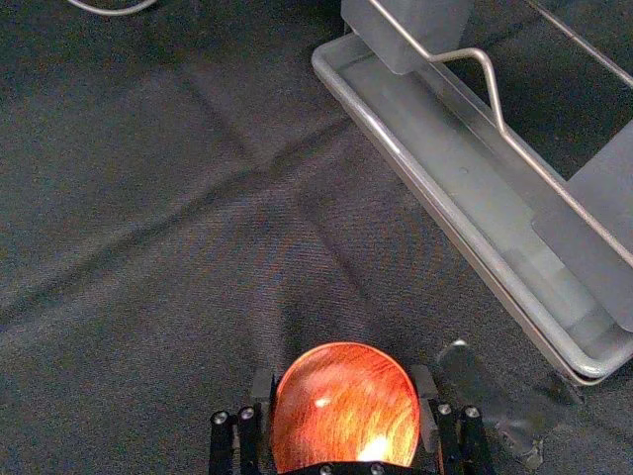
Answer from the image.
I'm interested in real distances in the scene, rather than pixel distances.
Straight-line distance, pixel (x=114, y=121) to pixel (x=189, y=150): 5.5 centimetres.
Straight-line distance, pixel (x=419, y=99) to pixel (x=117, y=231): 19.7 centimetres.
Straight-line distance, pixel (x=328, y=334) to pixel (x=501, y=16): 26.9 centimetres.
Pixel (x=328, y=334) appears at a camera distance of 19.4 centimetres.
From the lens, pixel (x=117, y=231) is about 21.6 centimetres away.
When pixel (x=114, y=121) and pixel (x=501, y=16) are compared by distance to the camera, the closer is pixel (x=114, y=121).
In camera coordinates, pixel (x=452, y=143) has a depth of 23.1 centimetres.
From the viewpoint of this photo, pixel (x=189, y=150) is 23.7 centimetres away.
